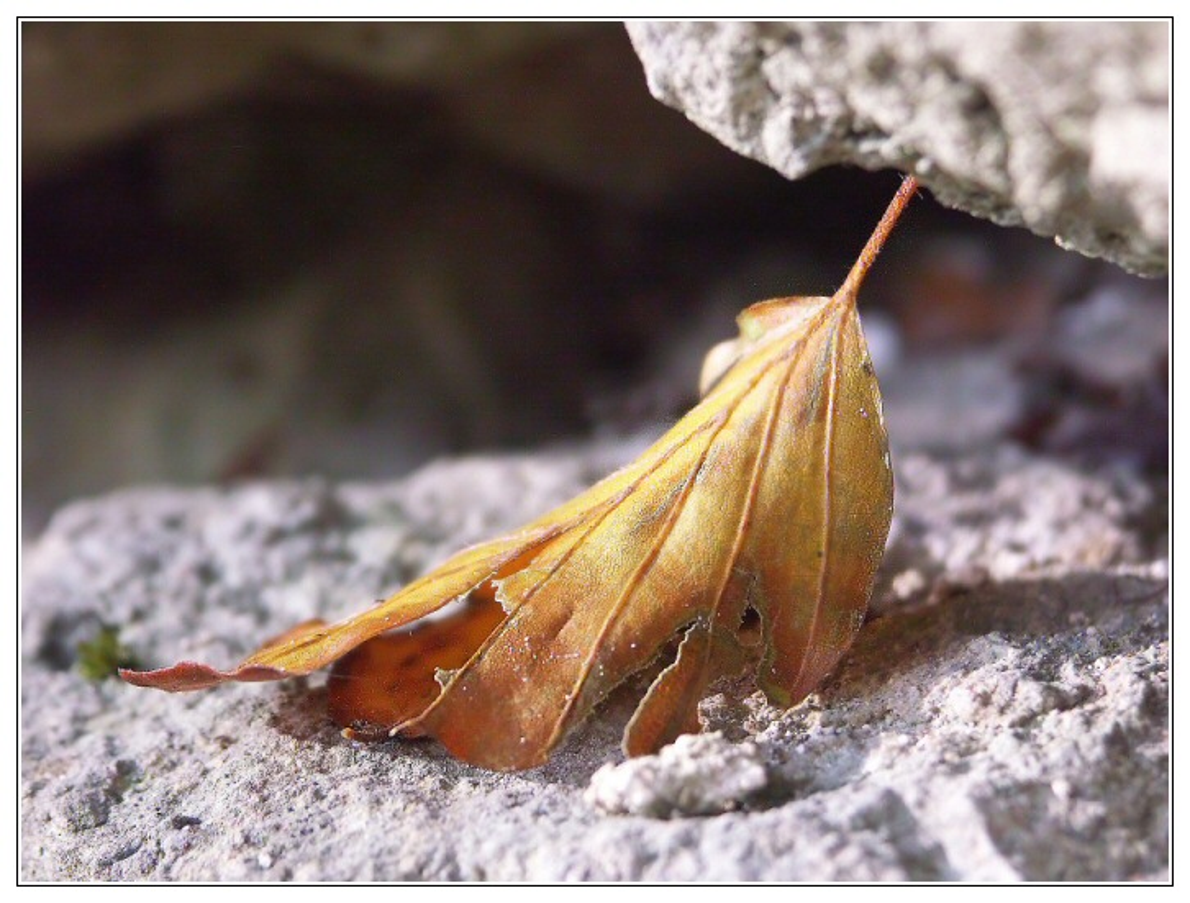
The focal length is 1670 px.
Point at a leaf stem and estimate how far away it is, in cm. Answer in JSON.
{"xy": [879, 238], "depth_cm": 12.0}
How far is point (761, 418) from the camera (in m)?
0.119
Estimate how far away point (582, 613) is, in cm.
11.7
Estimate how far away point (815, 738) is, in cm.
11.6
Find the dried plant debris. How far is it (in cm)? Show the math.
Location: (640, 566)
Edge pixels: (141, 684), (882, 422)
Apparent span = √((882 - 141)² + (684 - 422)²) = 786 px
Physical span ≈ 5.6 cm
Depth = focal length · physical span / apparent span = 1670 · 5.6 / 786 = 11.9 cm
